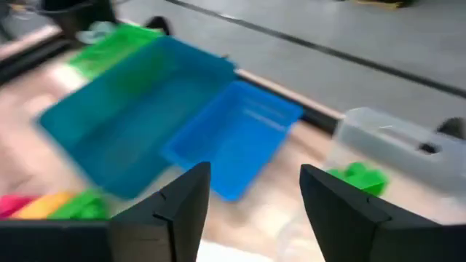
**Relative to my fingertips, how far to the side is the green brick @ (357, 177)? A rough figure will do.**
Right 13 cm.

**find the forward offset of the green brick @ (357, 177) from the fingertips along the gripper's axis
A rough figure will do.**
~14 cm.

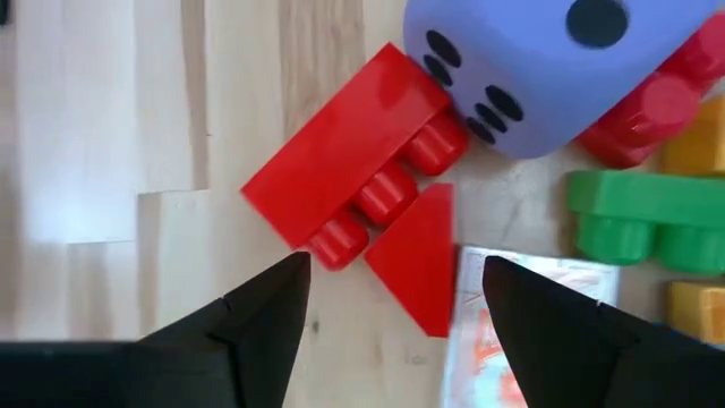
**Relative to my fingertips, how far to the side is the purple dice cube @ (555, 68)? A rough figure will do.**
Right 5 cm.

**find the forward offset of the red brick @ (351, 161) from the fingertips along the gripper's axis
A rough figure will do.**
~6 cm.

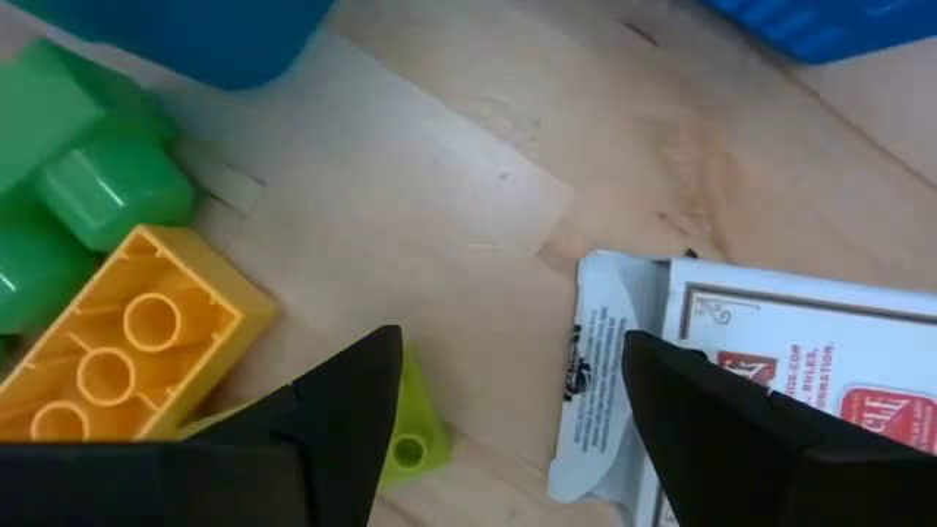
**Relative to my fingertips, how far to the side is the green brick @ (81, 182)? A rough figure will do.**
Left 9 cm.

